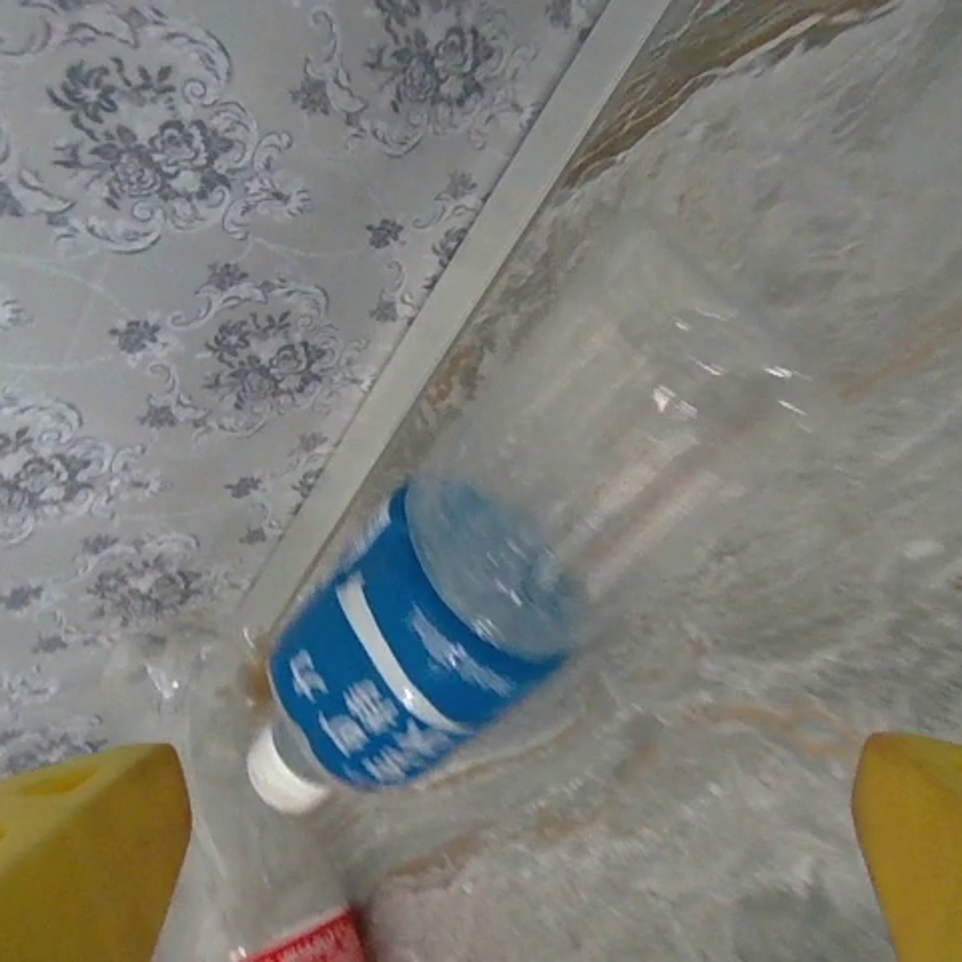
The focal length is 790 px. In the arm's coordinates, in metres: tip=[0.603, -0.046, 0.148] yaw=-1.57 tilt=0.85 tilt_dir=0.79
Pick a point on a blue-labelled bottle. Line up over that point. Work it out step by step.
Blue-labelled bottle: pixel (594, 471)
Spot straight below the gripper: (838, 668)
Error right in the picture ~ -0.065 m
Error up in the picture ~ 0.053 m
Picture right, in the arm's axes = (cos(yaw), sin(yaw)) = (cos(-1.57), sin(-1.57)) = (0.001, -1.000)
Picture up, in the arm's axes = (-sin(yaw), cos(yaw)) = (1.000, 0.001)
Move = error right * picture right + error up * picture up = -0.065 * (0.001, -1.000) + 0.053 * (1.000, 0.001) = (0.053, 0.065) m
Goal = tip + move = (0.603, -0.046) + (0.053, 0.065) = (0.656, 0.019) m
Distance to move = sqrt(0.053**2 + 0.065**2) = 0.084 m
Lined up before the move (within 0.02 m)? 0.084 >= 0.02, so no
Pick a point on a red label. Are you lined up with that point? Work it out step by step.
Red label: pixel (339, 930)
Spot straight below the gripper: (838, 668)
Error right in the picture ~ -0.163 m
Error up in the picture ~ -0.096 m
Picture right, in the arm's axes = (cos(yaw), sin(yaw)) = (cos(-1.57), sin(-1.57)) = (0.001, -1.000)
Picture up, in the arm's axes = (-sin(yaw), cos(yaw)) = (1.000, 0.001)
Move = error right * picture right + error up * picture up = -0.163 * (0.001, -1.000) + (-0.096) * (1.000, 0.001) = (-0.096, 0.163) m
Goal = tip + move = (0.603, -0.046) + (-0.096, 0.163) = (0.507, 0.117) m
Distance to move = sqrt((-0.096)**2 + 0.163**2) = 0.189 m
Lined up (within 0.02 m)? 0.189 >= 0.02, so no
